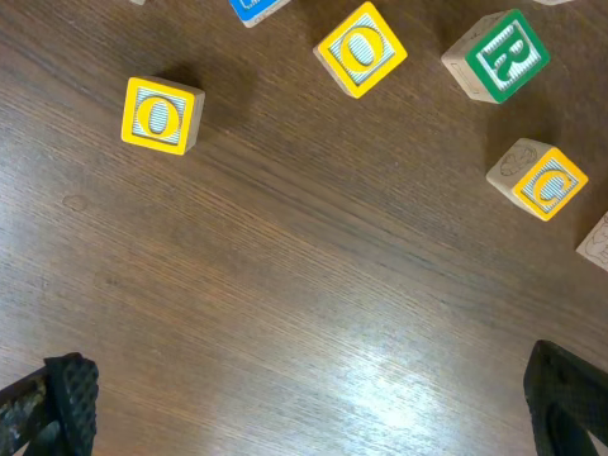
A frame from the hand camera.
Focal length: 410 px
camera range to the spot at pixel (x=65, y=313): 258 millimetres
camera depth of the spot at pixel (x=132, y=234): 242 millimetres
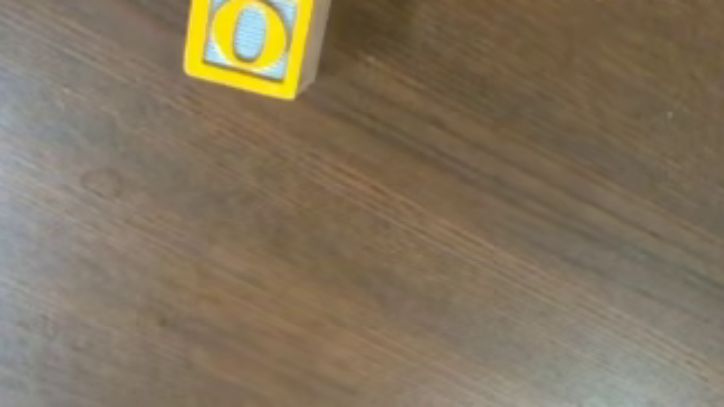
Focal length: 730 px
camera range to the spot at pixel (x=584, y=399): 259 millimetres
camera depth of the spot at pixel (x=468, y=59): 225 millimetres
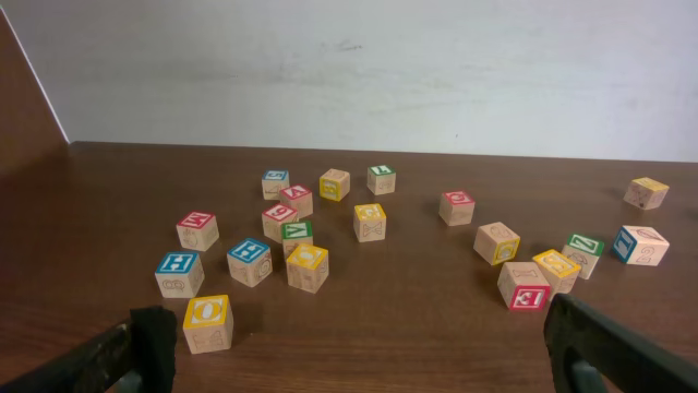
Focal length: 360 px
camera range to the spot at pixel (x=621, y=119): 571 millimetres
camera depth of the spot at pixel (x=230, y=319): 285 millimetres
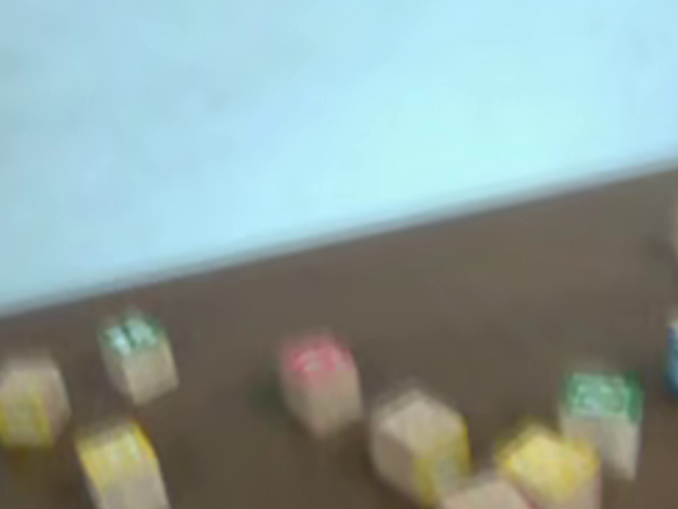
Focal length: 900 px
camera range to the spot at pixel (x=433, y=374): 498 millimetres
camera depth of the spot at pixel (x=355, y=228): 672 millimetres
